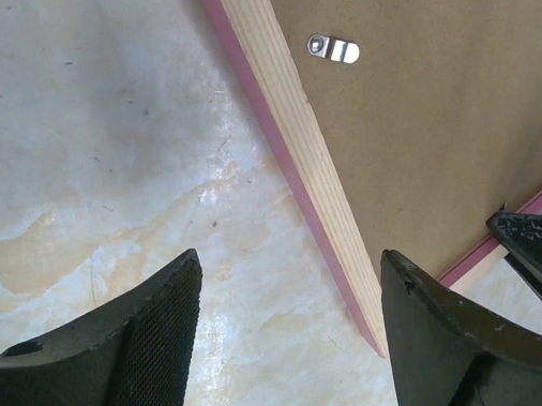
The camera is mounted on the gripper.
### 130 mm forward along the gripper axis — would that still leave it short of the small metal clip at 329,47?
No

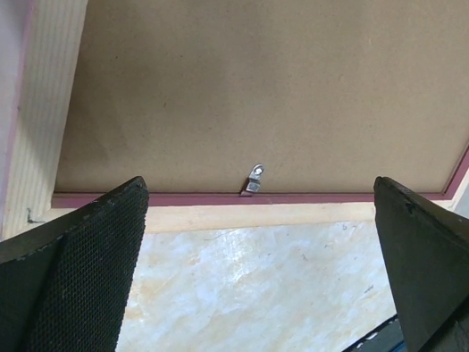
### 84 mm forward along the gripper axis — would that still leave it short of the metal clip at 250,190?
No

